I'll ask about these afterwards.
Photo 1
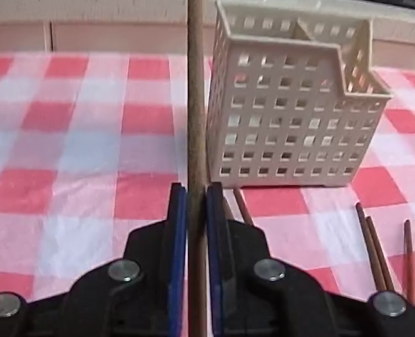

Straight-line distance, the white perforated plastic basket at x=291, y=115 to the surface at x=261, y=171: 6.5 centimeters.
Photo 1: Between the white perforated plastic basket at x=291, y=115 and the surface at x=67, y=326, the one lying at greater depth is the white perforated plastic basket at x=291, y=115.
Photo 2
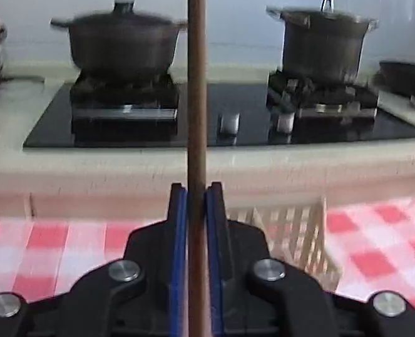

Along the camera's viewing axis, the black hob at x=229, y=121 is 65.8 centimeters out.
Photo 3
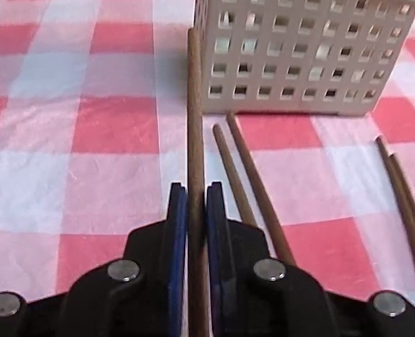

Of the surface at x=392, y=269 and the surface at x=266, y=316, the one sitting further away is the surface at x=392, y=269.
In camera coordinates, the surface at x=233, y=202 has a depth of 22.4 centimeters.
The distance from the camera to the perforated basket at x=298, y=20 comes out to 21.6 centimeters.
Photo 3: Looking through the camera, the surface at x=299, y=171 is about 24.6 centimeters away.
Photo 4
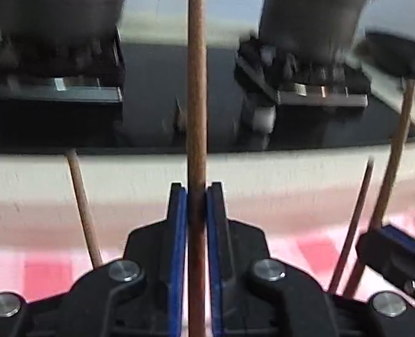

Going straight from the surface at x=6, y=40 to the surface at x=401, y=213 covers 68.3 centimeters.
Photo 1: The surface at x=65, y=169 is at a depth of 34.5 centimeters.
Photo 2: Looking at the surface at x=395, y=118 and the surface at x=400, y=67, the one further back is the surface at x=400, y=67.
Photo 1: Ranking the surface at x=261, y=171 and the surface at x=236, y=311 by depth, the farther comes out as the surface at x=261, y=171.
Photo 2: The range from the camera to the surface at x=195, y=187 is 13.0 centimeters.
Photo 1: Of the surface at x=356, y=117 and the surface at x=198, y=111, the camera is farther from the surface at x=356, y=117.
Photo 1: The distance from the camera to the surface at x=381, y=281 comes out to 28.0 centimeters.
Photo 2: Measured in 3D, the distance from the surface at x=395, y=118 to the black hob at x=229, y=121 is 44.1 centimeters.
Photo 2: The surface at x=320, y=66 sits 79.1 centimeters from the camera.
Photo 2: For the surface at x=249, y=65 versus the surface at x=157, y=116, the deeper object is the surface at x=249, y=65.
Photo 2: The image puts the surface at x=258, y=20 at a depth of 106.8 centimeters.
